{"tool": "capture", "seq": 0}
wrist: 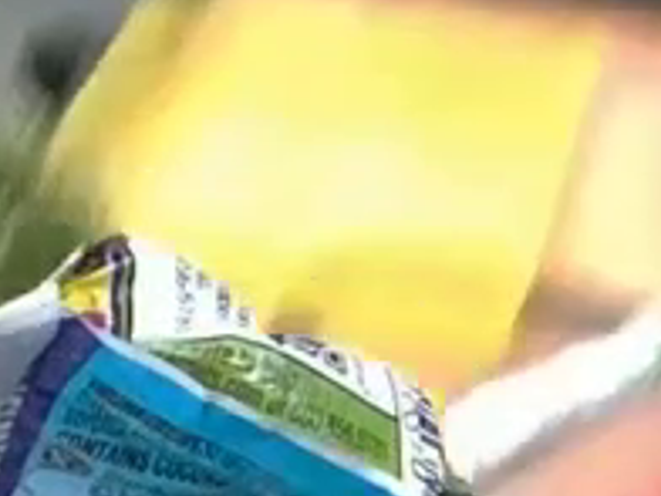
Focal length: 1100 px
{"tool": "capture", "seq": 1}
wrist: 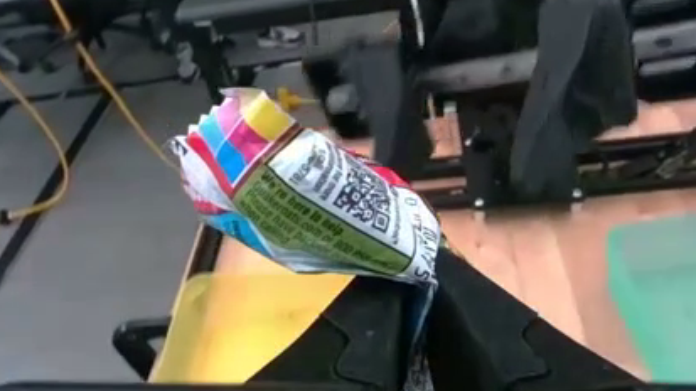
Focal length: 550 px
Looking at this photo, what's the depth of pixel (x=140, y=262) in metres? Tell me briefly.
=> 1.71m from the camera.
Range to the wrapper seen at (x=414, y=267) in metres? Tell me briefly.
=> It's about 0.09m away.
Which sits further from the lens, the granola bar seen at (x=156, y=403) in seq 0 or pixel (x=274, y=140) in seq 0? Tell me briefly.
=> That would be pixel (x=274, y=140) in seq 0.
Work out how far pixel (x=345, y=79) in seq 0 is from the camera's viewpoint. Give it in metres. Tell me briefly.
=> It's 0.65m away.
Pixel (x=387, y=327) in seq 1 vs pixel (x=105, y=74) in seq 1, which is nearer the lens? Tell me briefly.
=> Closer: pixel (x=387, y=327) in seq 1
